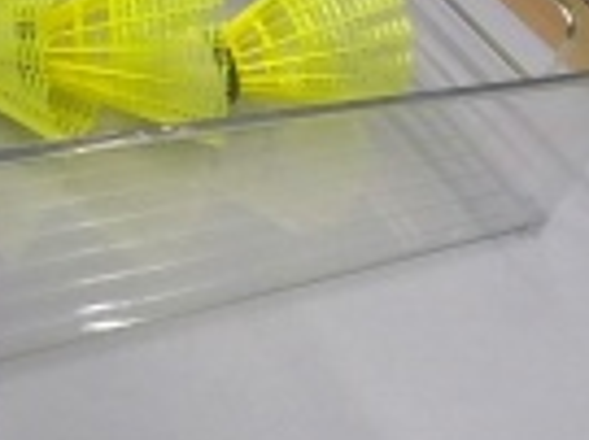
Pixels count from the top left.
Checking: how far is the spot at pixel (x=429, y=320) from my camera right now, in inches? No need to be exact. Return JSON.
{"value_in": 12}
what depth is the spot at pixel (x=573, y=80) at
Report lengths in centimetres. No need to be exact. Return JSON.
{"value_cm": 27}
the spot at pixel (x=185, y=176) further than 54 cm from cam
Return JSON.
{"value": false}
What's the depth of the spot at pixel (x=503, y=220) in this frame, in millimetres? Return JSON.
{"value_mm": 330}
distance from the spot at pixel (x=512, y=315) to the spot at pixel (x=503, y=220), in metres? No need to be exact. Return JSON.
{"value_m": 0.04}
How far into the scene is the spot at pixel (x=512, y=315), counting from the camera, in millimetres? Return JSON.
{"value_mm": 314}
